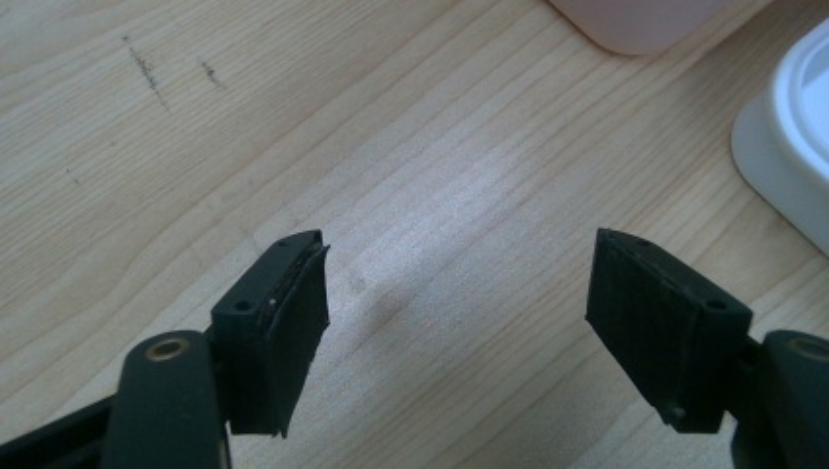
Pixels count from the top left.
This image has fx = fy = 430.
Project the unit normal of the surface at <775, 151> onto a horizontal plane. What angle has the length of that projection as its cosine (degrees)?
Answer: about 16°
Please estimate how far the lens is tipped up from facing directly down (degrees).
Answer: about 14°
